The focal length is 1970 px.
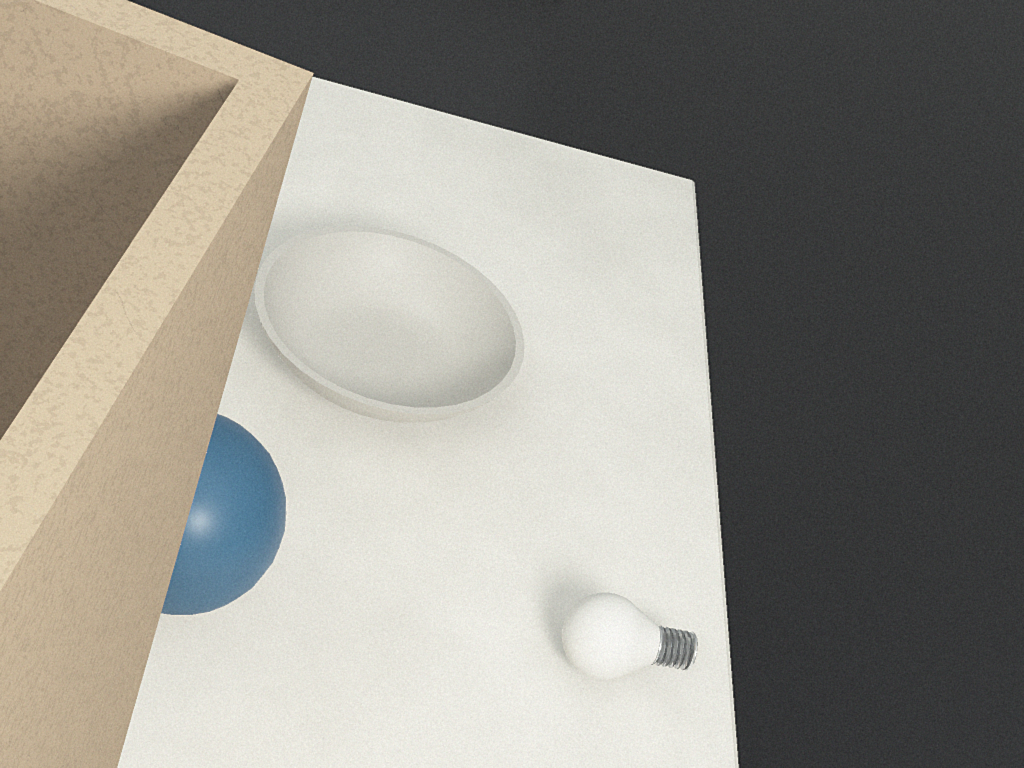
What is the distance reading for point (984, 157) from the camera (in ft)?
7.80

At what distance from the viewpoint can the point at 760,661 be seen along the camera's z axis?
1638 mm

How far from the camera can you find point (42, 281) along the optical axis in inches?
15.71

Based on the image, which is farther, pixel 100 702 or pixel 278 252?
pixel 278 252

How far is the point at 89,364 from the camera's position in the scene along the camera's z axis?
29.4 cm

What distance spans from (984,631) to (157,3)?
41.80 inches

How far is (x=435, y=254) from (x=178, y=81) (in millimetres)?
312

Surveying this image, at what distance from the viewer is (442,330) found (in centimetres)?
66.9

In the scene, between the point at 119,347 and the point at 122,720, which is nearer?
the point at 119,347

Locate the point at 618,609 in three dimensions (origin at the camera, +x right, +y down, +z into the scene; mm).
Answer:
(31, 65, 569)

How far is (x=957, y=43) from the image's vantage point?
2577 millimetres

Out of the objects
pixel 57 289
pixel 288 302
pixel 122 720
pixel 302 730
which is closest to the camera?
pixel 57 289

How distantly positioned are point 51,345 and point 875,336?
169.1 centimetres

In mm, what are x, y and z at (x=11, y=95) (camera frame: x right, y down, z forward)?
(-95, -55, 373)

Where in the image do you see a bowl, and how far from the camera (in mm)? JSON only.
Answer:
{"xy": [388, 324], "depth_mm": 665}

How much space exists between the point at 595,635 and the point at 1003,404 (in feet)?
5.00

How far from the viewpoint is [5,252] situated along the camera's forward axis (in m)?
0.40

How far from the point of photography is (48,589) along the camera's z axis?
296mm
